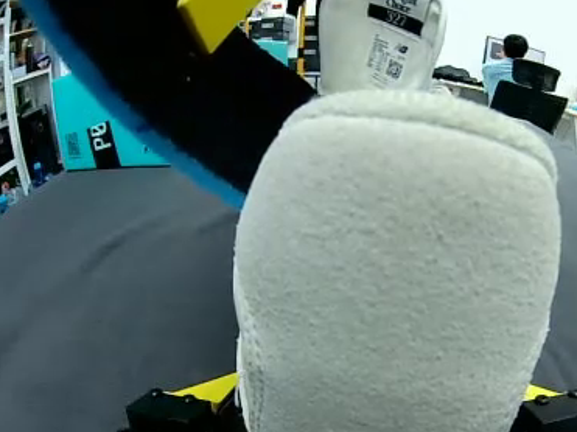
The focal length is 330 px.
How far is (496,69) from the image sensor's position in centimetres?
169.5

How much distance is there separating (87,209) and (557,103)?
200.7 cm

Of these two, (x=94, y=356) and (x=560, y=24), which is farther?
(x=560, y=24)

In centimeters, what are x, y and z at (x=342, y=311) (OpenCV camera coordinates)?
(0.8, 1.5, 4.9)

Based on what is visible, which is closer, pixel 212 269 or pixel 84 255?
pixel 212 269

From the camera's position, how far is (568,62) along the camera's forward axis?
2.105 meters

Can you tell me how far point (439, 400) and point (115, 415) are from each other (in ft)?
0.467

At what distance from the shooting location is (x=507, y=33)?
2.226m

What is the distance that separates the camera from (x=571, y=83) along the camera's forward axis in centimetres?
218.4

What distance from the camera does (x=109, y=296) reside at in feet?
0.627

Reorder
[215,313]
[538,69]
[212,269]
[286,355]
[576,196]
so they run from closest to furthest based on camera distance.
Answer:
[286,355]
[215,313]
[212,269]
[576,196]
[538,69]

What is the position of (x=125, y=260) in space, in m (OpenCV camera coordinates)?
(-0.126, 0.029, 0.226)

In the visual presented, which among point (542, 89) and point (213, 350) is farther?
point (542, 89)

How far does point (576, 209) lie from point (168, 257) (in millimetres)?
403

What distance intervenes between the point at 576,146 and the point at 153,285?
10.759 feet

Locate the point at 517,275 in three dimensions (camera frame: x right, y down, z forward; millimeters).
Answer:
(35, 9, 42)

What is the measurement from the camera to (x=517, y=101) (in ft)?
4.642

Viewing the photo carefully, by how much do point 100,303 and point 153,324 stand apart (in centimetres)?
5.0

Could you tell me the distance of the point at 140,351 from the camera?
15.0 cm

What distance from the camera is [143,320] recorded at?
0.171 meters

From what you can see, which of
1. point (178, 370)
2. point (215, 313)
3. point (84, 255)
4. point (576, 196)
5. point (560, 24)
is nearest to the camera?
point (178, 370)

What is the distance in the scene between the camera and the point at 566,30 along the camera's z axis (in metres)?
1.956

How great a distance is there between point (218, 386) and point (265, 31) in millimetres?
2953
